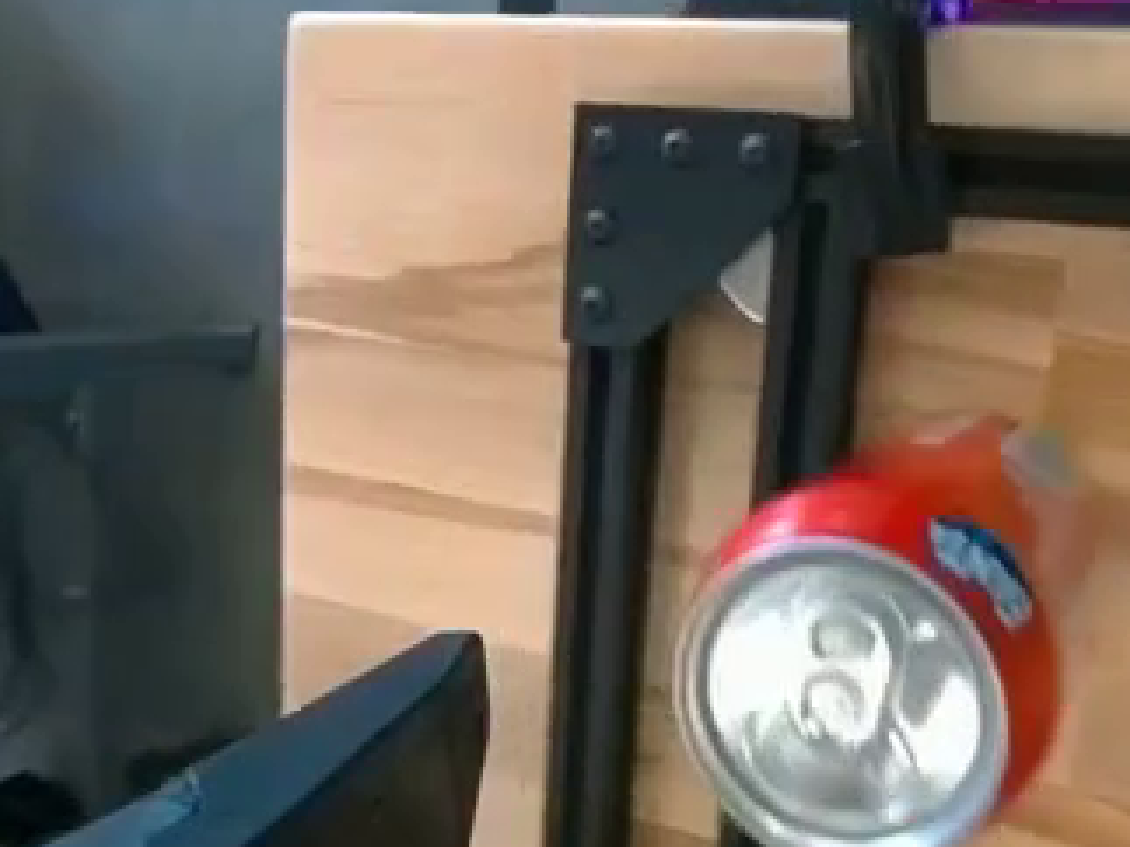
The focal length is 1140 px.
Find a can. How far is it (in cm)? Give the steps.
Location: (865, 652)
Opposite edges: (818, 479), (984, 823)
Apparent span = sqrt((984 - 818)**2 + (823 - 479)**2) = 382 px
Actual span ~ 5.9 cm
Distance from the camera = focal length * actual span / apparent span = 1140 * 5.9 / 382 = 17.6 cm
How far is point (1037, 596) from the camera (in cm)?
17.5
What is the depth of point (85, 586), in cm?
130.1
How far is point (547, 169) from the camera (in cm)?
31.4
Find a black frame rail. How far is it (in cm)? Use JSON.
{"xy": [701, 180], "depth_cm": 27.3}
